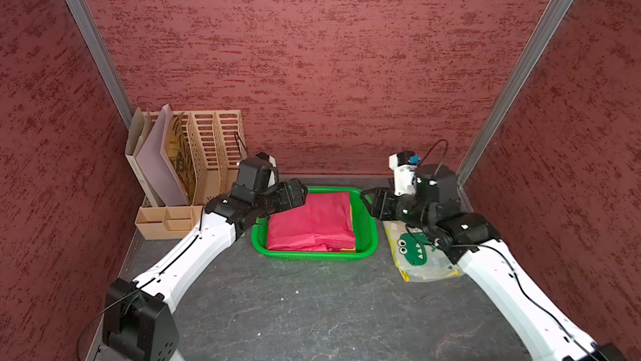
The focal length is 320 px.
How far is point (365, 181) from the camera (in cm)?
122.2
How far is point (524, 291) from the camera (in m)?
0.436
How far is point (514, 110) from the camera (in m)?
0.983
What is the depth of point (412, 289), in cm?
94.5
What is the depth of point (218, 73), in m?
0.944
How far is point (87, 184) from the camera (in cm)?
86.0
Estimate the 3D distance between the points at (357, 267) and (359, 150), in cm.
44.1
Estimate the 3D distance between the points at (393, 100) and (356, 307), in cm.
64.9
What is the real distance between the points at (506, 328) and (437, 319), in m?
0.183
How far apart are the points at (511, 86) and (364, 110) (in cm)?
43.3
